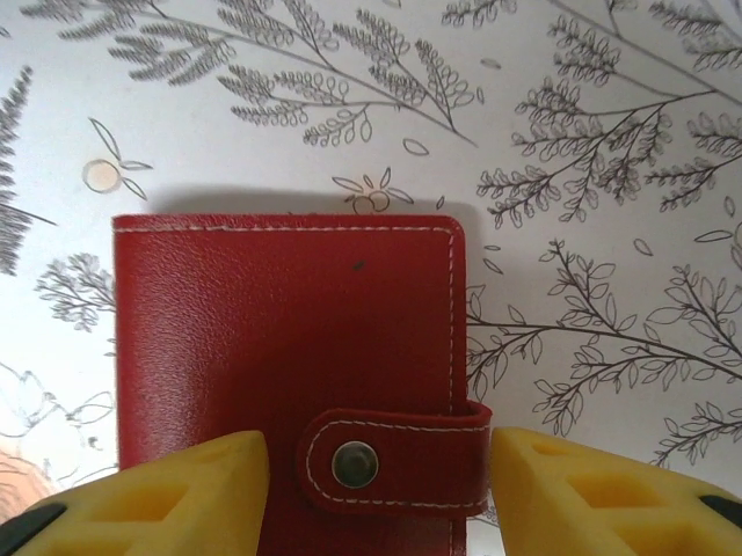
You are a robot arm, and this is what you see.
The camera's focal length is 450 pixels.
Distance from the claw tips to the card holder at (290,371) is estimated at 25mm.
